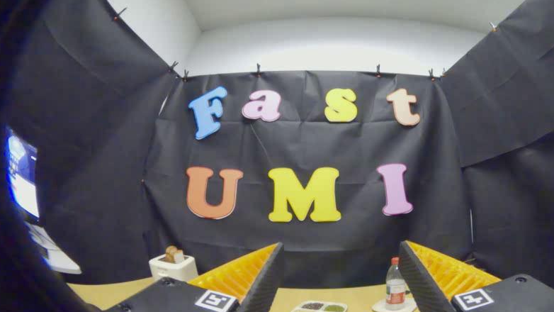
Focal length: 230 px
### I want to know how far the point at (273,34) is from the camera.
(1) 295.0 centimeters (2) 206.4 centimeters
2

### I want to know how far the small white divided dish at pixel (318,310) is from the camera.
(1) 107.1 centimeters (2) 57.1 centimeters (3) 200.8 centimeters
2

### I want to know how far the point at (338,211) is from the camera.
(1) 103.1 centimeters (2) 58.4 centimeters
1

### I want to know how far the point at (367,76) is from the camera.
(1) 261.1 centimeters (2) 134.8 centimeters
2

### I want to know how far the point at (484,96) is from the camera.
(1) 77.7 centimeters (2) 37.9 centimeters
1

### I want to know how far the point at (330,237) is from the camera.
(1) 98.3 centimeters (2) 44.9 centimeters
1

